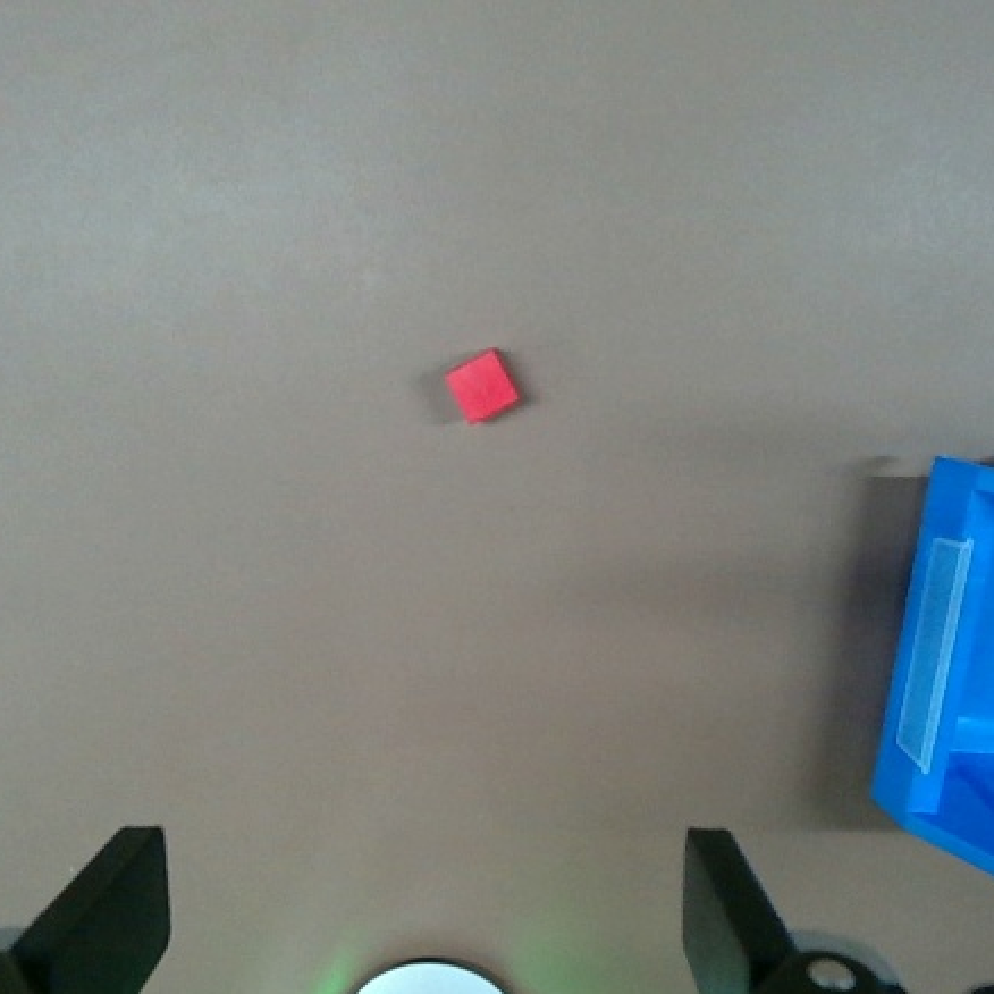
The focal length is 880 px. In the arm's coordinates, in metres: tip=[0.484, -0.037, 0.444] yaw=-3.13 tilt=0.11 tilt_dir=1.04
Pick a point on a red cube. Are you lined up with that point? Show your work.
Red cube: pixel (484, 391)
Where the gripper would land: (505, 527)
Offset right in the picture ~ -0.010 m
Offset up in the picture ~ 0.091 m
Picture right, in the arm's axes = (cos(yaw), sin(yaw)) = (cos(-3.13), sin(-3.13)) = (-1.000, -0.012)
Picture up, in the arm's axes = (-sin(yaw), cos(yaw)) = (0.012, -1.000)
Move = offset right * picture right + offset up * picture up = -0.010 * (-1.000, -0.012) + 0.091 * (0.012, -1.000) = (0.011, -0.091) m
Target = tip + move = (0.484, -0.037) + (0.011, -0.091) = (0.495, -0.128) m
Distance to move = sqrt(0.011**2 + (-0.091)**2) = 0.092 m
Lined up (within 0.02 m)? 0.092 >= 0.02, so no
